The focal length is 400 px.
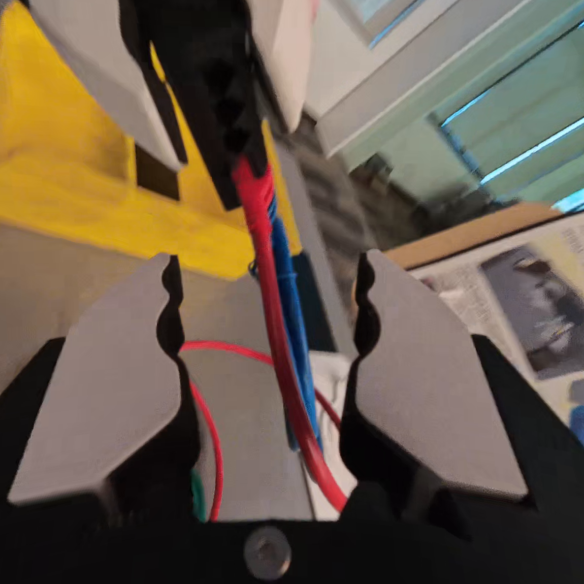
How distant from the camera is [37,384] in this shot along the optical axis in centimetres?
7.7

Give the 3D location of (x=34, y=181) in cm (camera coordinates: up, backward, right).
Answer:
(7.9, -27.1, -18.5)

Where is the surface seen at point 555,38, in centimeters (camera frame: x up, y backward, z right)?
(227.7, -357.8, 233.8)

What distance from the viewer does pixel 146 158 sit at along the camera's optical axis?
1.402 feet

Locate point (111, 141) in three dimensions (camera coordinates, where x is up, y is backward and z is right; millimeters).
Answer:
(175, -441, -210)

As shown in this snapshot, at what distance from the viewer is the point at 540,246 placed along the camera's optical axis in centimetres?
40.0

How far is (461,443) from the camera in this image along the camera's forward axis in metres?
0.070

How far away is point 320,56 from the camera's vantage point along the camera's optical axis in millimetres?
3042

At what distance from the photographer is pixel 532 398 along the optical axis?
0.079 meters

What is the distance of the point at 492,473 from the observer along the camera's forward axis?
0.066 m

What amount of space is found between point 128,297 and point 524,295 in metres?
0.391

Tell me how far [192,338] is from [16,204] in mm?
198

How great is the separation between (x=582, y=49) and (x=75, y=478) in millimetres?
5164

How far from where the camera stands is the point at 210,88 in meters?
0.111

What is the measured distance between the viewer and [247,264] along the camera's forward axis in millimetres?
456
